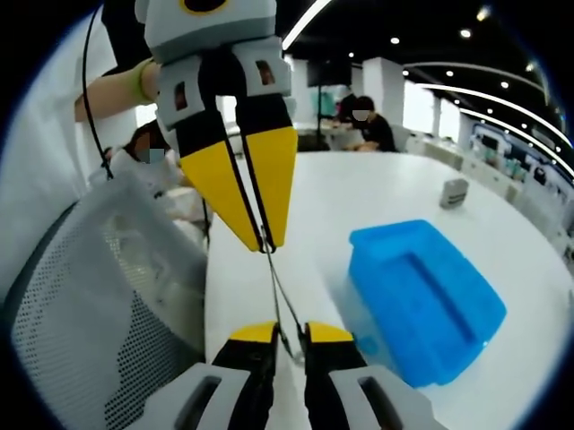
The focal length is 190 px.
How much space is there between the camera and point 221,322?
0.16 m

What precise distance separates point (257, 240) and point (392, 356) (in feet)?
0.52

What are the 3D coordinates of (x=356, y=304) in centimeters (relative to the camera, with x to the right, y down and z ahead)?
(6.8, 7.7, 17.5)

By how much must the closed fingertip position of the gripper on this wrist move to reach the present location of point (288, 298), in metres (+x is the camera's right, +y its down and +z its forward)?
(-0.005, 0.009, 0.059)

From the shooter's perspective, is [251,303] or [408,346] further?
[251,303]

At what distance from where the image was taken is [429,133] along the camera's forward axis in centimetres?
347.7

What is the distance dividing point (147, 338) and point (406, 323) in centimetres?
23.2

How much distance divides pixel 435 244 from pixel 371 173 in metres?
0.39

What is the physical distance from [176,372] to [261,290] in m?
0.13

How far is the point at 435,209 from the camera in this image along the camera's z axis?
34.0cm

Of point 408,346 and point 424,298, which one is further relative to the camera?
point 424,298

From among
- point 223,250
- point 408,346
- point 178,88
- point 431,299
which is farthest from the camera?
point 223,250

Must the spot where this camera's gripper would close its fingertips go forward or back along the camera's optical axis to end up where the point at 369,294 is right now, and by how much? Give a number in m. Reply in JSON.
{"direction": "forward", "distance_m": 0.039}

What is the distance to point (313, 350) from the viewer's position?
7.2cm

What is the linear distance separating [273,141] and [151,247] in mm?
193

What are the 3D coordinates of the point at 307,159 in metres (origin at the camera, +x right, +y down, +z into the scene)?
(0.060, -0.238, 0.630)

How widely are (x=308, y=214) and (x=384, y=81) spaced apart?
3.65 metres

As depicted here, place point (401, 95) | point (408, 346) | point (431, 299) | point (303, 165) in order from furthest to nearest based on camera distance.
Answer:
point (401, 95) > point (303, 165) > point (431, 299) > point (408, 346)

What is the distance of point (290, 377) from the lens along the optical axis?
0.12 metres

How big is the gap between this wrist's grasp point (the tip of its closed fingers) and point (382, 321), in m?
0.08

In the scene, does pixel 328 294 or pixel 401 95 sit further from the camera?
pixel 401 95

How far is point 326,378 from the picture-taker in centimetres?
5.1

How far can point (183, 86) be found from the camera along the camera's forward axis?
0.07 m

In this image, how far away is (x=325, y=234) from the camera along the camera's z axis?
0.899 feet

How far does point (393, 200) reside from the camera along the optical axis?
37.0 centimetres

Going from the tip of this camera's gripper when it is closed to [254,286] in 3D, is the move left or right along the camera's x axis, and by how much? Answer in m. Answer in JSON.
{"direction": "left", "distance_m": 0.043}

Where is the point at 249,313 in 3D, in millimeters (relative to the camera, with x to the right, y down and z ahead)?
(-39, 83, 170)
